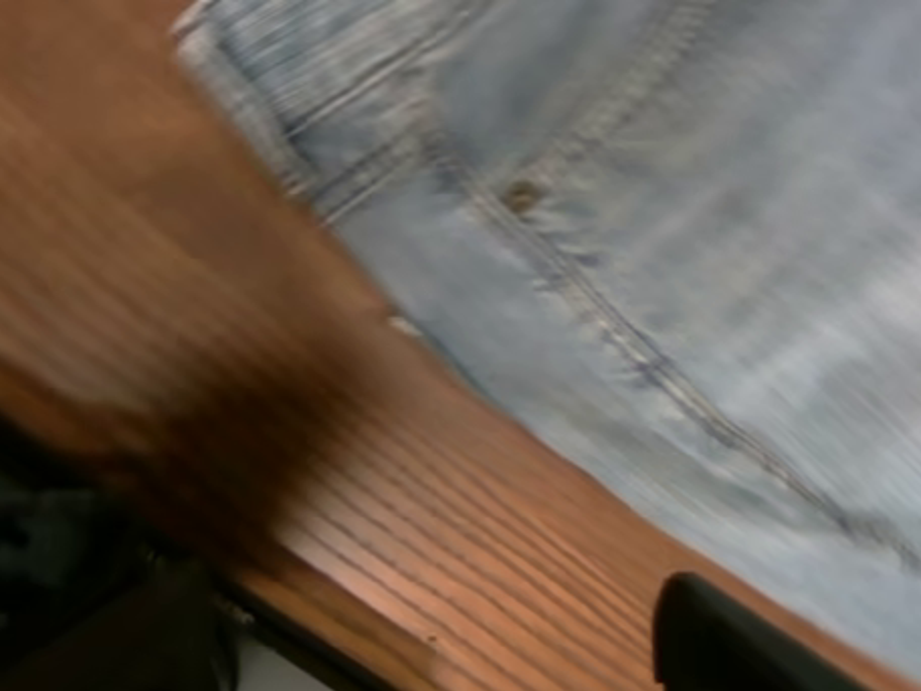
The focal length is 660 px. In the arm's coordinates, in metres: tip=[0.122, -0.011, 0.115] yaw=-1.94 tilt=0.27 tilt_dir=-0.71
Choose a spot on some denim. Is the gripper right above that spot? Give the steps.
Denim: at (703, 211)
Going straight down, the gripper lands at: (400, 390)
Gap right in the image ≈ 0.098 m
Gap up in the image ≈ 0.059 m
Image right, in the arm's axes = (cos(yaw), sin(yaw)) = (cos(-1.94), sin(-1.94)) = (-0.361, -0.933)
Image up, in the arm's axes = (-sin(yaw), cos(yaw)) = (0.933, -0.361)
Move = gap right × image right + gap up × image up = 0.098 × (-0.361, -0.933) + 0.059 × (0.933, -0.361) = (0.020, -0.113) m
New position = tip + move = (0.122, -0.011) + (0.020, -0.113) = (0.142, -0.124) m
Distance to move = √(0.020² + (-0.113)²) = 0.115 m
Lined up (within 0.02 m)? 0.115 ≥ 0.02, so no
